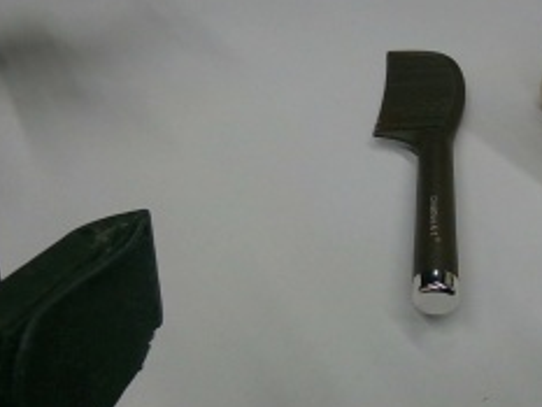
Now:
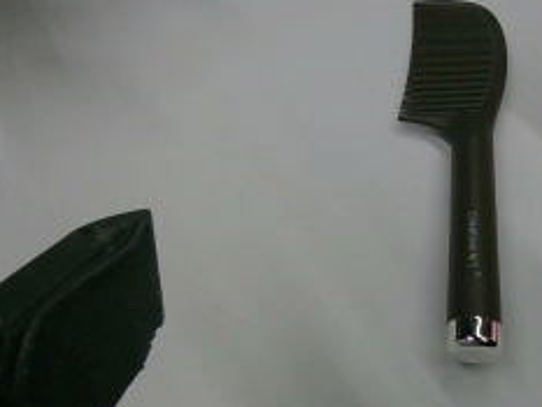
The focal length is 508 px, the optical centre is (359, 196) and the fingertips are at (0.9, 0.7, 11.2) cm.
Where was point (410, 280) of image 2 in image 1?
[382, 256]
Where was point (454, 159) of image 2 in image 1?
[420, 164]
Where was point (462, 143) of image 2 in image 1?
[426, 149]
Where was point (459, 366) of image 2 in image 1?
[423, 319]
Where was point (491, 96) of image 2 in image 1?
[451, 117]
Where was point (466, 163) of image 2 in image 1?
[429, 162]
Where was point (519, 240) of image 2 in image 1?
[478, 229]
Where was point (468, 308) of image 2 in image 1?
[430, 265]
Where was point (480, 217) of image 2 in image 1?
[440, 199]
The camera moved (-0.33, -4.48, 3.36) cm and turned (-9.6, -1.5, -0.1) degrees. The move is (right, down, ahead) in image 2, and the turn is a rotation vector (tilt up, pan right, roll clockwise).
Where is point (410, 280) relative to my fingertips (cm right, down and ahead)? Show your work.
In image 1: (382, 256)
Lens distortion: small
Corrected for the turn = (382, 256) rotated by (9.6, 1.5, 0.1) degrees = (395, 171)
Parallax in y = 171 - 280 = -109 px
Pixels from centre = 171 - 196 = -25 px
Depth = (focal length * move down - pixels from centre * move ahead) / parallax = (508 * (-4.48) - (-25) * 3.36) / (-109) = (-2275.84 - (-84)) / (-109) = -2191.84 / (-109) = 20.1 cm
Right of the camera = (x - centre x) * depth / focal length = (410 - 359) * 20.1 / 508 = 2.0 cm
Down from the camera = (y - centre y) * depth / focal length = (280 - 196) * 20.1 / 508 = 3.3 cm
From the fingertips = (right, down, depth) - fingertips = (2.0, 3.3, 20.1) - (0.9, 0.7, 11.2) = (1.1, 2.6, 8.9) cm
If I closed now, would that point be between the fingertips? no
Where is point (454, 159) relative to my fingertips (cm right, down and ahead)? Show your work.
In image 1: (420, 164)
Lens distortion: small
Corrected for the turn = (420, 164) rotated by (9.6, 1.5, 0.1) degrees = (435, 77)
Parallax in y = 77 - 159 = -82 px
Pixels from centre = 77 - 196 = -119 px
Depth = (focal length * move down - pixels from centre * move ahead) / parallax = (508 * (-4.48) - (-119) * 3.36) / (-82) = (-2275.84 - (-399.84)) / (-82) = -1876 / (-82) = 22.9 cm
Right of the camera = (x - centre x) * depth / focal length = (454 - 359) * 22.9 / 508 = 4.3 cm
Down from the camera = (y - centre y) * depth / focal length = (159 - 196) * 22.9 / 508 = -1.7 cm
From the fingertips = (right, down, depth) - fingertips = (4.3, -1.7, 22.9) - (0.9, 0.7, 11.2) = (3.4, -2.4, 11.7) cm
If I closed now, would that point be between the fingertips? no
